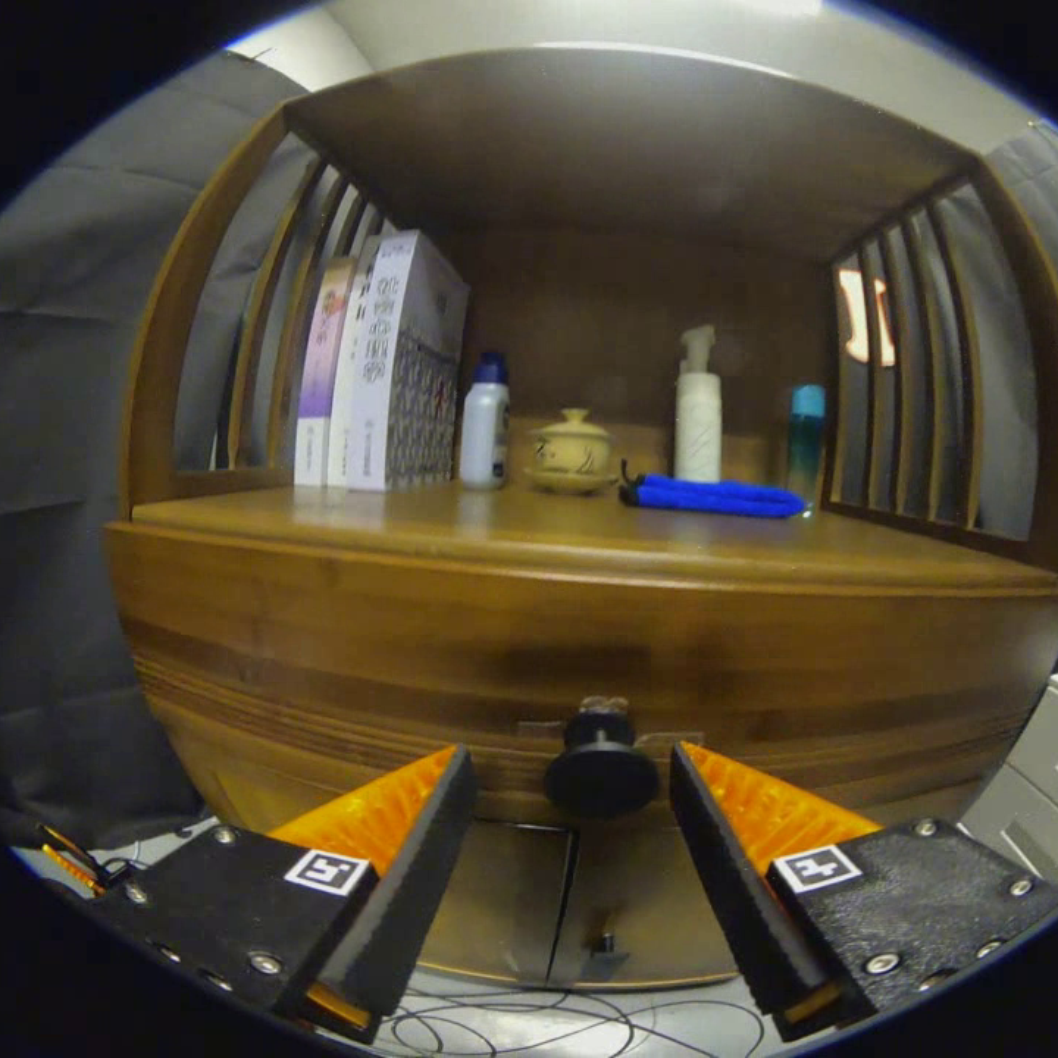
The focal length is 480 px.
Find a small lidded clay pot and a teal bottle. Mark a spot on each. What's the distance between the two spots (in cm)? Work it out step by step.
Small lidded clay pot: pixel (570, 451), depth ≈ 39.3 cm
Teal bottle: pixel (805, 437), depth ≈ 41.5 cm
Offset in the image plane ≈ 22.9 cm
Depth offset = 41.5 - 39.3 = 2.2 cm
Straight-line distance = sqrt(offset in the image plane^2 + depth offset^2) = sqrt(22.9^2 + 2.2^2) = 23.0 cm
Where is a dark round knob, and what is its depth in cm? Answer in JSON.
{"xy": [598, 767], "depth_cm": 13.1}
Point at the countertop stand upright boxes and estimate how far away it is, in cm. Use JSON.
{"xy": [381, 369], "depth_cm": 31.6}
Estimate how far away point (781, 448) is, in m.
0.505
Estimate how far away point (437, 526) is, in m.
0.206
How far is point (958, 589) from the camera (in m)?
0.168
